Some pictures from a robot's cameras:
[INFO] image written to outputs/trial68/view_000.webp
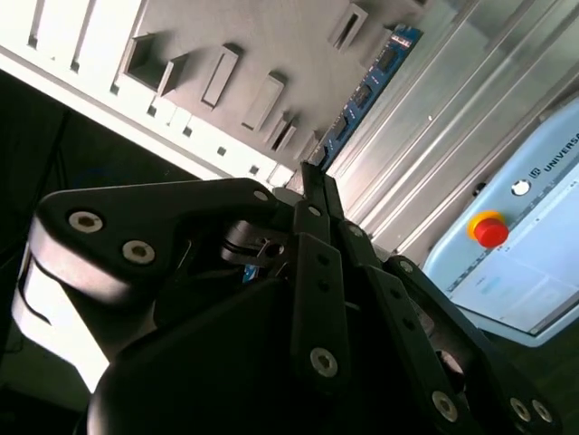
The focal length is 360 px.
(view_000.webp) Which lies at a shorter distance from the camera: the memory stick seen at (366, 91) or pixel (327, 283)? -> pixel (327, 283)
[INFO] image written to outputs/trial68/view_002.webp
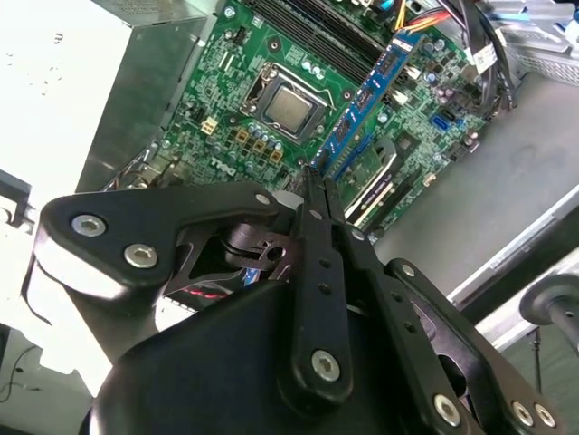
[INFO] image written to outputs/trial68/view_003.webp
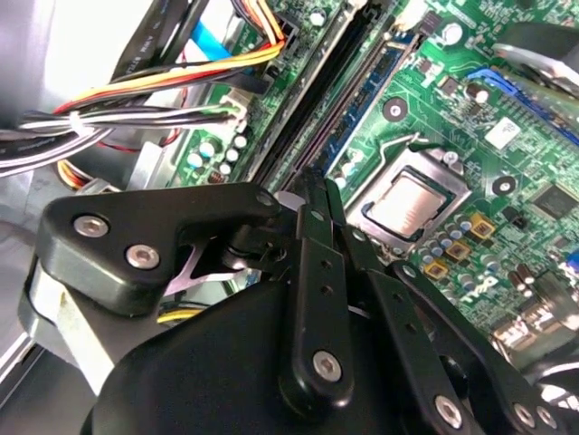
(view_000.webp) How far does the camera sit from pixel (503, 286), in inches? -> 16.3
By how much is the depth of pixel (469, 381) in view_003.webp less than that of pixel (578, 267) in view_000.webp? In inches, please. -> 12.4
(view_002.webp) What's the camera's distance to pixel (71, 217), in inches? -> 2.9
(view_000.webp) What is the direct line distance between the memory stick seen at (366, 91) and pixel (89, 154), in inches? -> 51.1
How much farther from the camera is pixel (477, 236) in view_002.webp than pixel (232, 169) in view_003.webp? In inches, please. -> 2.8
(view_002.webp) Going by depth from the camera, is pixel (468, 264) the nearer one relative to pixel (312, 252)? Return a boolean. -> False
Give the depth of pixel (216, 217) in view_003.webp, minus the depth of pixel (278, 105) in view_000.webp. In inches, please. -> -9.7
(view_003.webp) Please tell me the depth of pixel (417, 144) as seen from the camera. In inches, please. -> 7.1
